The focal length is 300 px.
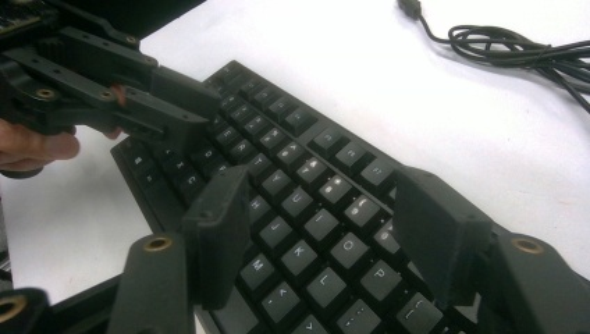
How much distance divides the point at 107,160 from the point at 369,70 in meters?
0.230

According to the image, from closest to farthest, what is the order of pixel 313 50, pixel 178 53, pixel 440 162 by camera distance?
pixel 440 162 → pixel 313 50 → pixel 178 53

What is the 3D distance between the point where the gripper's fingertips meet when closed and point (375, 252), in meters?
0.051

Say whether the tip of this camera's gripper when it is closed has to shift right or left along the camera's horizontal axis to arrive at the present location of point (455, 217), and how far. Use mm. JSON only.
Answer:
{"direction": "right", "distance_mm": 29}

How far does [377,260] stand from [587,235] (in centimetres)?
9.9

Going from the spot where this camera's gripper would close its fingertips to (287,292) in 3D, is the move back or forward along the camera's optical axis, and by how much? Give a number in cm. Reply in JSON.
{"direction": "forward", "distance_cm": 2.3}

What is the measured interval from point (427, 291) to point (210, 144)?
0.157 meters

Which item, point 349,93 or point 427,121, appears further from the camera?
point 349,93

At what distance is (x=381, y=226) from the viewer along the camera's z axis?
14.3 cm

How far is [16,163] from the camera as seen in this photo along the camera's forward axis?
7.32 inches

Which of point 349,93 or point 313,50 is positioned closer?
point 349,93

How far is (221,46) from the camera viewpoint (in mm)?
323

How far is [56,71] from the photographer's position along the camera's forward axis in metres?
0.141

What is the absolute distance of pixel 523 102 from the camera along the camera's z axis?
0.627 feet

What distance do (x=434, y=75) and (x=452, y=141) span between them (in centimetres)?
6.4

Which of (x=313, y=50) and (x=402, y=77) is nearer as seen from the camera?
(x=402, y=77)

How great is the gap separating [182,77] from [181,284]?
0.155m

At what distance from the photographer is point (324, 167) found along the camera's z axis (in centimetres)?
16.9

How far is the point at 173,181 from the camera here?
0.197 m

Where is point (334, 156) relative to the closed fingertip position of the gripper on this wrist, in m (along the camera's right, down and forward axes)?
(0.014, -0.012, 0.060)

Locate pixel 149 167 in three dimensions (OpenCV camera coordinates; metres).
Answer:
(-0.101, 0.001, 0.210)

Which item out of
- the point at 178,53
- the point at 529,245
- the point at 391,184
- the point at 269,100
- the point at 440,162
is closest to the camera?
the point at 529,245

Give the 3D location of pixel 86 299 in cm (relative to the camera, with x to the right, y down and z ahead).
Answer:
(-4.2, 2.7, 6.0)

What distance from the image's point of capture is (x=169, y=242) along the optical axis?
0.221 ft

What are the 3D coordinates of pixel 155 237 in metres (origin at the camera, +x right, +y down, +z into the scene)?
(-0.032, 0.016, 0.069)

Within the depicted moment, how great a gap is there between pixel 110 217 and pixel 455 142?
9.39 inches

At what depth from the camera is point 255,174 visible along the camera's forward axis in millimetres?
180
